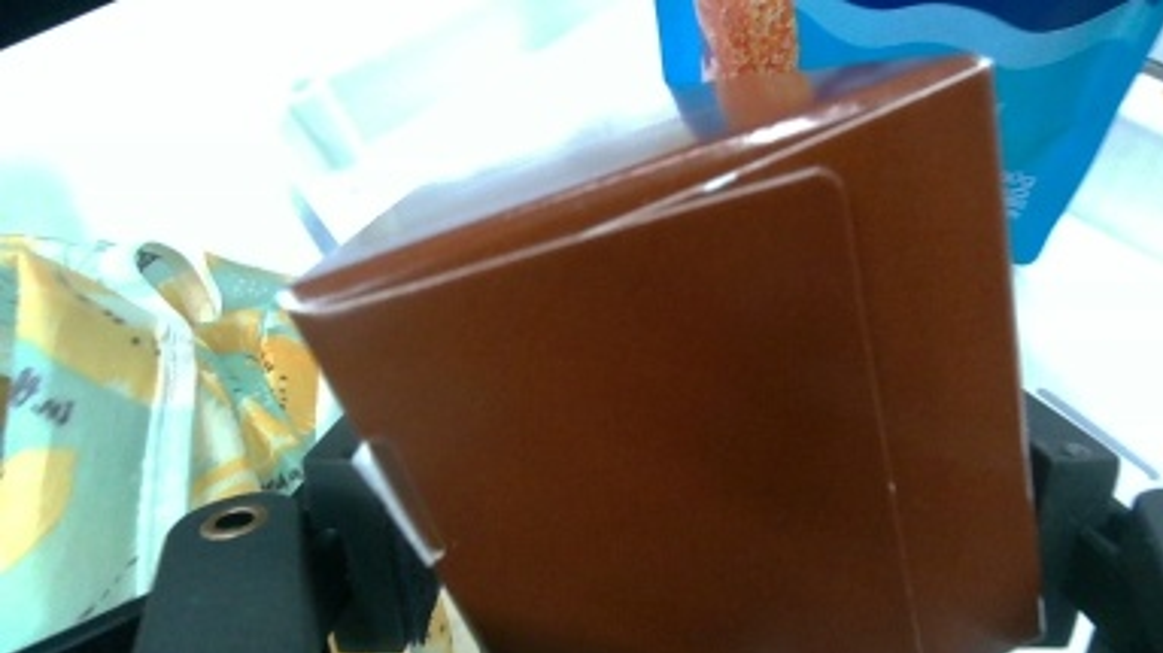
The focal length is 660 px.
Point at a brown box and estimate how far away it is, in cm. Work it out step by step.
Location: (684, 411)
Endpoints: (373, 451), (1019, 380)
Span in pixels = √((1019 − 373)² + (451 − 380)²) = 650 px
Real span ≈ 6.2 cm
Depth = focal length × real span ÷ span in pixels = 660 × 6.2 ÷ 650 = 6.3 cm
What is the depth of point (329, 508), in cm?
7.4
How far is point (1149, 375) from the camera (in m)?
0.183
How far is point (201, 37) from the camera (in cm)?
36.6
